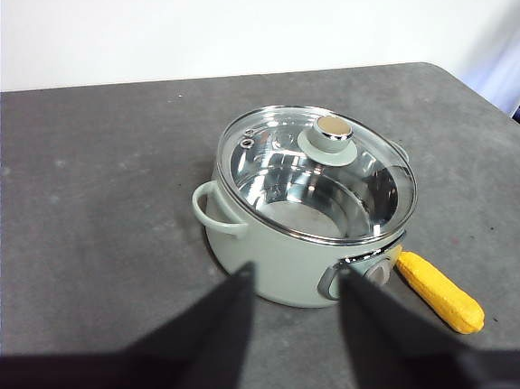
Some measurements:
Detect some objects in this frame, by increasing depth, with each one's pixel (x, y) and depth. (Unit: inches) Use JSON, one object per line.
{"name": "yellow corn cob", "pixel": [454, 305], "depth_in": 19.7}
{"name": "light green cooking pot", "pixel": [302, 194], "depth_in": 23.4}

